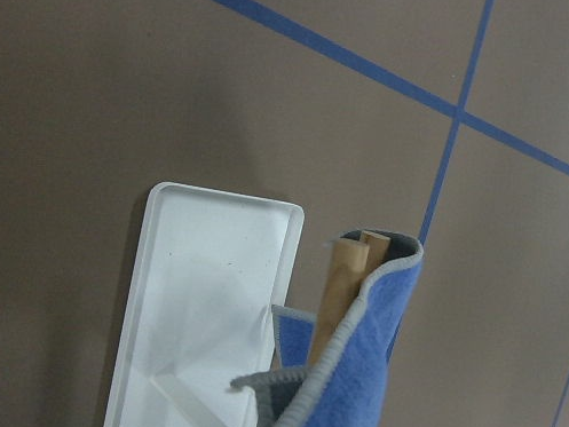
Report the point-to-point distance between the point at (249,298) and the towel at (331,414). No need to be exact.
Answer: 20 centimeters
Compute the depth of the base plate at (195,300) in camera coordinates. No need to be exact.
Answer: 33 centimeters
Measure how far the point at (247,265) and the base plate at (195,300) are from each other. No need to be exact.
Answer: 4 centimeters
Between the point at (425,371) and the point at (456,115), how far is it? No need to be exact.
Answer: 24 centimeters
Depth-wise, how much farther is the point at (425,371) than the towel at (331,414)? No need to be exact.
Answer: 34 centimeters
Estimate the distance that separates the point at (250,372) and the point at (147,136). No need to be exact.
Answer: 18 centimeters
Find the depth of the point at (456,115). No need to be exact.
Answer: 44 centimeters
